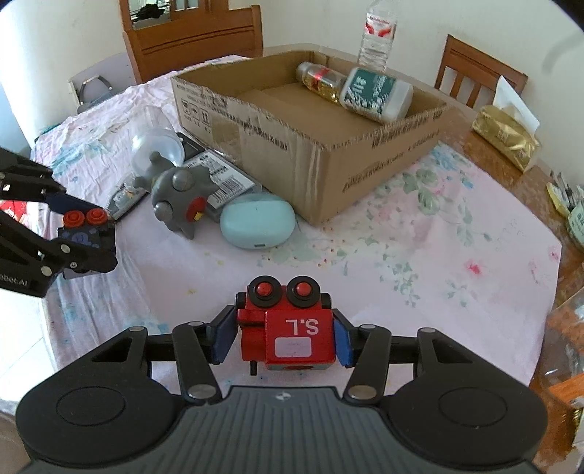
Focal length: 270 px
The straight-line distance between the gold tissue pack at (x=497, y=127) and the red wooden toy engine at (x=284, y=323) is 49cm.
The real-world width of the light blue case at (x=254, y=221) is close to 6cm.
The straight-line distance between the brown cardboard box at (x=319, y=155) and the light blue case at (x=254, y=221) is 7cm.
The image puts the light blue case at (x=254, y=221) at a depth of 20cm.
